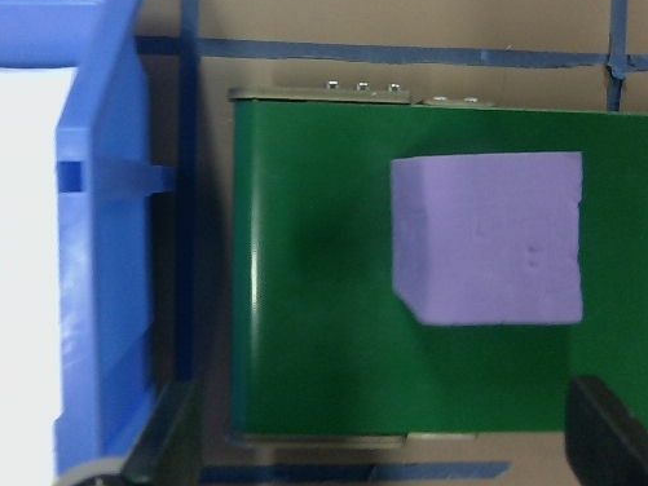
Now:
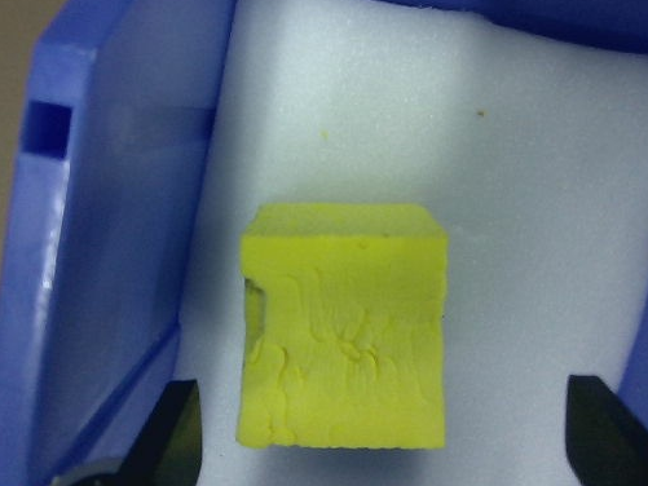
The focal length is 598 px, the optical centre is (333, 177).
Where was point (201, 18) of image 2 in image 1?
out of view
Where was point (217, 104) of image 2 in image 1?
out of view
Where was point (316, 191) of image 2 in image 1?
out of view
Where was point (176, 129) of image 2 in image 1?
out of view
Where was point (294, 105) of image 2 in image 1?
out of view
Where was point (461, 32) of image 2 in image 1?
out of view
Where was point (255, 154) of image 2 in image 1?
out of view
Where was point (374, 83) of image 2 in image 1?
out of view
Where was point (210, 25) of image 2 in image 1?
out of view
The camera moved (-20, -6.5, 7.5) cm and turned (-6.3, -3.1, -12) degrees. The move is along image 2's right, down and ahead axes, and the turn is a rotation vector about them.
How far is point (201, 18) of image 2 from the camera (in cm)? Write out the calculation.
Match in image 1: out of view, so can't triangulate
Depth ~ 18.0 cm
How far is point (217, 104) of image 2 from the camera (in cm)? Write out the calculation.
Match in image 1: out of view, so can't triangulate
Depth ~ 21.9 cm
